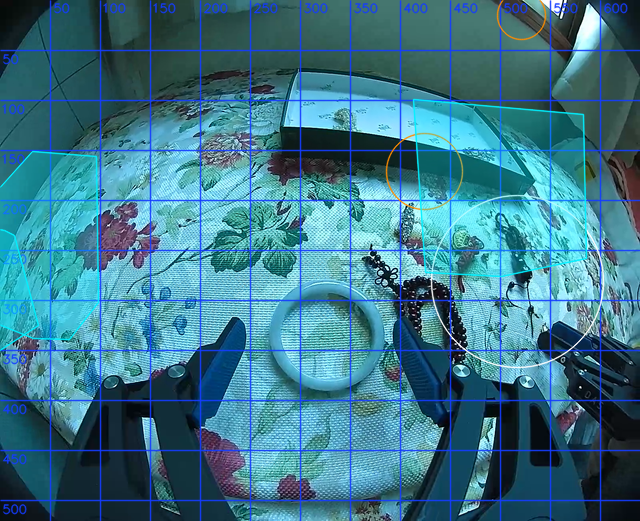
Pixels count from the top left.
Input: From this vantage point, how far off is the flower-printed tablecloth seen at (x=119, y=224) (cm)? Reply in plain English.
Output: In this image, the depth of the flower-printed tablecloth seen at (x=119, y=224) is roughly 17.3 centimetres.
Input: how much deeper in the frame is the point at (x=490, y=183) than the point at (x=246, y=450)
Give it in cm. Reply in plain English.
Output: Subtracting the depth of the point at (x=246, y=450) from that of the point at (x=490, y=183) gives 13.7 centimetres.
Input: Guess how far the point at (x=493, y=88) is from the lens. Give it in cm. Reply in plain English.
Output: From the lens, the point at (x=493, y=88) is about 45.2 centimetres away.
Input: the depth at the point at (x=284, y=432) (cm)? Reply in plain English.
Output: The point at (x=284, y=432) sits 11.5 centimetres from the camera.
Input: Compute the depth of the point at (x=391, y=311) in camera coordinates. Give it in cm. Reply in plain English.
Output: The camera is separated from the point at (x=391, y=311) by 15.9 centimetres.
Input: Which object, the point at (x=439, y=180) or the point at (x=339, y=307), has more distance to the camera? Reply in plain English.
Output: Comparing the point at (x=439, y=180) with the point at (x=339, y=307), the object at greater depth is the point at (x=439, y=180).
